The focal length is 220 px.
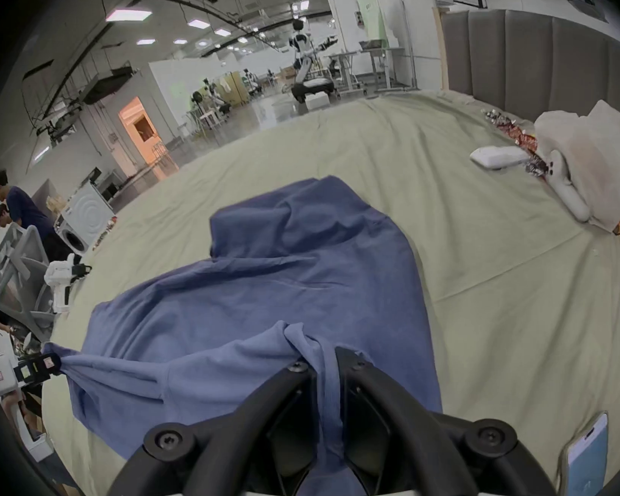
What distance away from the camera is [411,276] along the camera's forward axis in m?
0.177

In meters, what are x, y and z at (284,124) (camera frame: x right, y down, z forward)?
(-0.097, -0.436, 0.680)

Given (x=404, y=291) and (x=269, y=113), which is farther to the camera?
(x=269, y=113)

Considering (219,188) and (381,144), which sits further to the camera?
(219,188)

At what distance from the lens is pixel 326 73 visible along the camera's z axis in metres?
3.138

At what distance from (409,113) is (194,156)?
3919 mm

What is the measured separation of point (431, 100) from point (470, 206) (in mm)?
517

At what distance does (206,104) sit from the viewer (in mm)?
4624

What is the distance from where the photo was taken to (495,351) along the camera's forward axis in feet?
0.377

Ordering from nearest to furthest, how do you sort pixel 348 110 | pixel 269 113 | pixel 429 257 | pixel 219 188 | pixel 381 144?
pixel 429 257 → pixel 381 144 → pixel 219 188 → pixel 348 110 → pixel 269 113

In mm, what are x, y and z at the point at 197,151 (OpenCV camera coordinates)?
(-2134, -1819, 3481)

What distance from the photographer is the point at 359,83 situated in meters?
3.147

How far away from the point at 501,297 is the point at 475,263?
0.044 meters

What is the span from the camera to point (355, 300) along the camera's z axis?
18.1 centimetres

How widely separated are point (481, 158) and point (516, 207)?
4.21 inches

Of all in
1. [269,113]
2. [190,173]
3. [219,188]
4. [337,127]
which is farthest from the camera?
[269,113]

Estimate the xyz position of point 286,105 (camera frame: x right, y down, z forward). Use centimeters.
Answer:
(-49.8, -272.1, 354.1)

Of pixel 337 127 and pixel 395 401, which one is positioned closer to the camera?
pixel 395 401

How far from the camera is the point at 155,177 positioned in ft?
12.184

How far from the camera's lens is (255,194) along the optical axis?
376 mm

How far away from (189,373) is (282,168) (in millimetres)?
380

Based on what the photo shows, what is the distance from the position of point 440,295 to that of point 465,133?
38.4cm

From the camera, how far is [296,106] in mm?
3198
